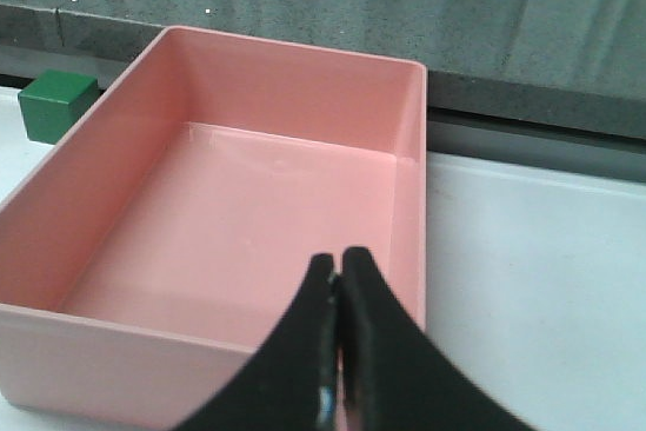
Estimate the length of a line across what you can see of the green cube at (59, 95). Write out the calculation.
Physical size: about 6.9 cm
Opposite edges: (26, 129), (81, 74)
Apparent size = sqrt((81 - 26)^2 + (129 - 74)^2) = 78 px
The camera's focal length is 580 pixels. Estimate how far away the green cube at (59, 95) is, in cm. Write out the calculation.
Distance from the camera = focal length * physical size / apparent size = 580 * 6.9 / 78 = 51.3 cm
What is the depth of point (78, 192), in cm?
39.7
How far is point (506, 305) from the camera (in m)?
0.440
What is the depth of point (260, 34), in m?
0.558
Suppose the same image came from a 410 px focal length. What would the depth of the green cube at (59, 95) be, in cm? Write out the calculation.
Distance from the camera = focal length * physical size / apparent size = 410 * 6.9 / 78 = 36.3 cm
